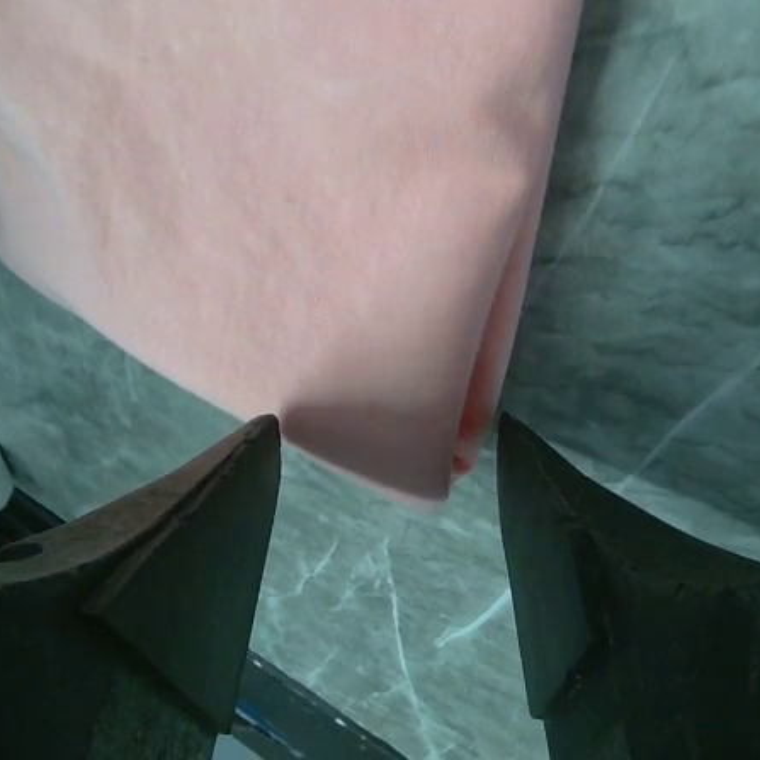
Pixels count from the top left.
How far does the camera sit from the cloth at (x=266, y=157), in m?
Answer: 0.141 meters
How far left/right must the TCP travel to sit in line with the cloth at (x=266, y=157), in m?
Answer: left: 0.025 meters
